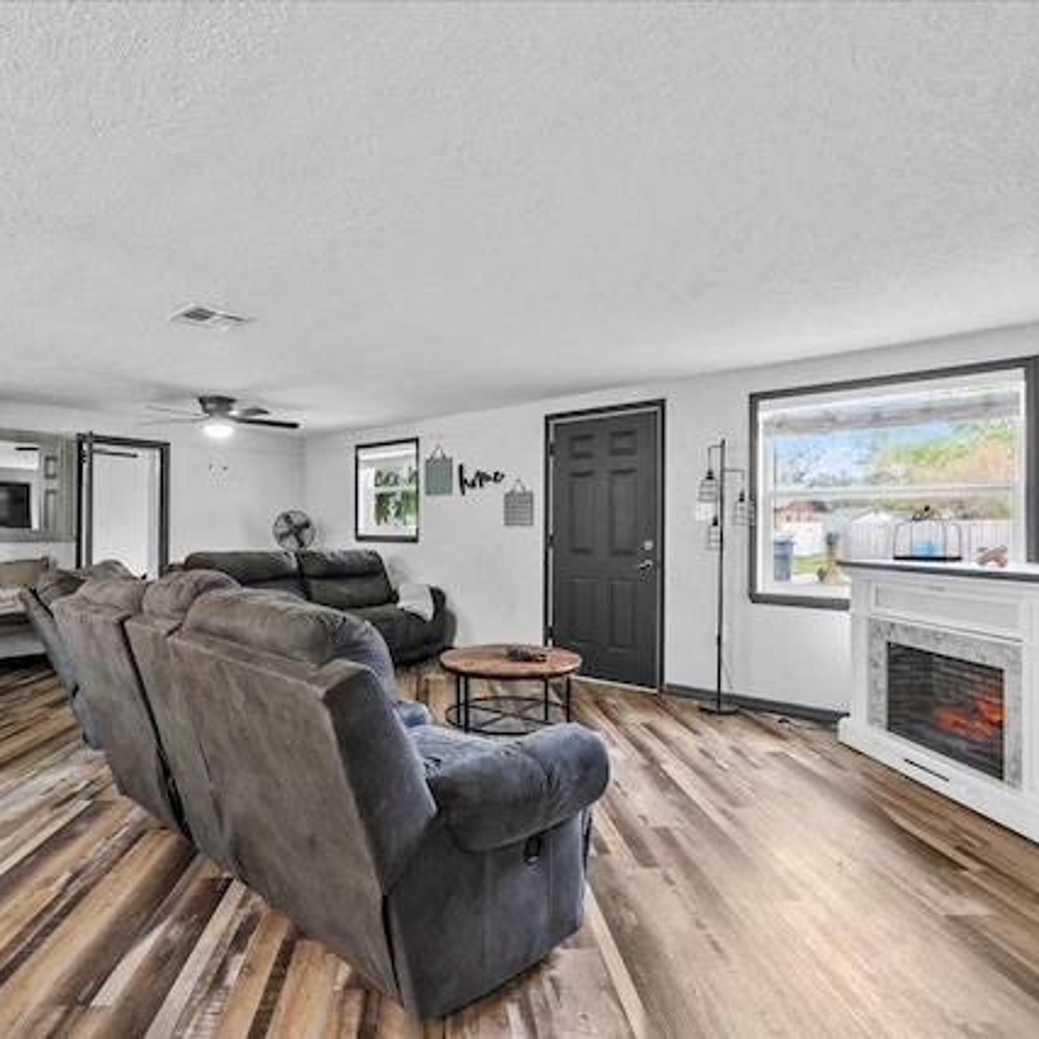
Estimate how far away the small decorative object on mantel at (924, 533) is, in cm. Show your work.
Edge pixels: (893, 537), (961, 537)
Physical span ~ 34.2 cm
Apparent span = 961 - 893 = 68 px
Focal length ~ 720 px
Distance from the camera = focal length * physical span / apparent span = 720 * 34.2 / 68 = 362.1 cm
